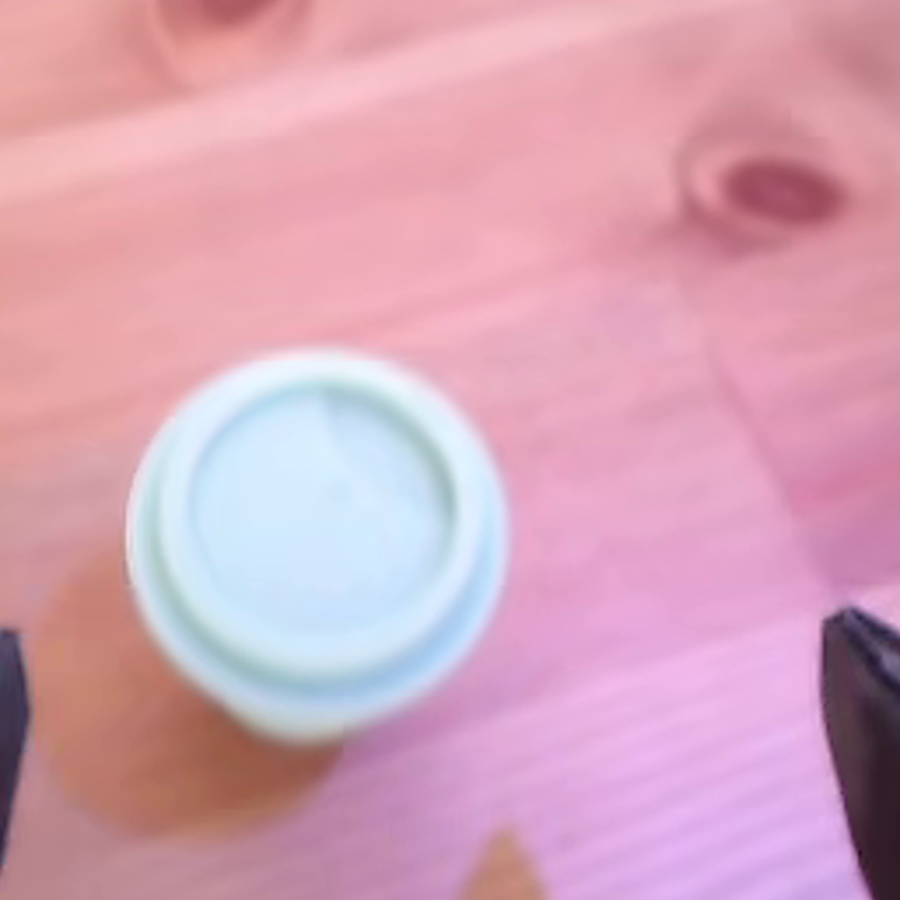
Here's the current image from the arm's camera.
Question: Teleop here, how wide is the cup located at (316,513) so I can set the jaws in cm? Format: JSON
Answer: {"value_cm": 3.7}

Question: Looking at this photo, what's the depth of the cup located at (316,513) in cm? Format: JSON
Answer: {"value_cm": 15.3}

